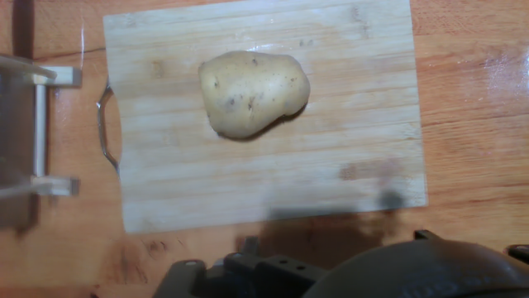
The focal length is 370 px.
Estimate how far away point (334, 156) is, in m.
0.411
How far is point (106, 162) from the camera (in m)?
0.427
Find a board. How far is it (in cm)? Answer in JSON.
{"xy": [335, 161], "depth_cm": 41.2}
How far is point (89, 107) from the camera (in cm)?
42.6
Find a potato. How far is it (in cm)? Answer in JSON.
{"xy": [254, 83], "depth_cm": 34.8}
